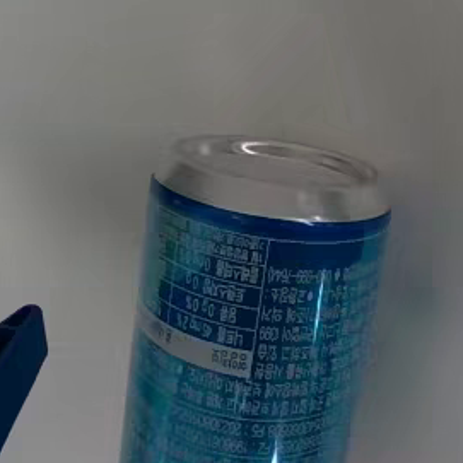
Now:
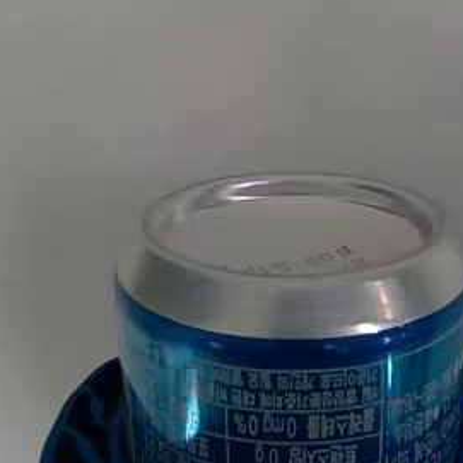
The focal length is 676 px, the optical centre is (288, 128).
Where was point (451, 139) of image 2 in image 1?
[368, 110]
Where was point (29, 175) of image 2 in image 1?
[41, 152]
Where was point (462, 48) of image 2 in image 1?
[372, 34]
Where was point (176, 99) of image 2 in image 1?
[149, 87]
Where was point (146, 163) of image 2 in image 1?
[128, 139]
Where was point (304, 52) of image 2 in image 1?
[247, 43]
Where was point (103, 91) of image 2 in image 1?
[93, 82]
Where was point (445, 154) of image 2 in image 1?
[363, 123]
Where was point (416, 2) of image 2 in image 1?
out of view
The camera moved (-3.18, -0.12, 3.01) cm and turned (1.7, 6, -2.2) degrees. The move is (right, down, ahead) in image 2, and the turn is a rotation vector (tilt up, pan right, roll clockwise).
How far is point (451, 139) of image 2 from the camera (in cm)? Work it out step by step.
In image 1: (368, 110)
Lens distortion: small
With the camera's turn undone = (368, 110) rotated by (-1.7, -6, 2.2) degrees = (297, 132)
Disparity in x = 297 − 451 = -154 px
Pixels from centre = 297 − 288 = 9 px
Depth = (focal length × move right − pixels from centre × move ahead) / disparity = (676 × (-3.18) − 9 × 3.01) / (-154) = (-2149.68 − 27.09) / (-154) = -2176.77 / (-154) = 14.1 cm
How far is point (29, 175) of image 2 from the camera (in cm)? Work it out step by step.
In image 1: (41, 152)
Lens distortion: small
With the camera's turn undone = (41, 152) rotated by (-1.7, -6, 2.2) degrees = (-44, 162)
Disparity in x = -44 − 29 = -73 px
Pixels from centre = -44 − 288 = -332 px
Depth = (focal length × move right − pixels from centre × move ahead) / disparity = (676 × (-3.18) − (-332) × 3.01) / (-73) = (-2149.68 − (-999.32)) / (-73) = -1150.36 / (-73) = 15.8 cm
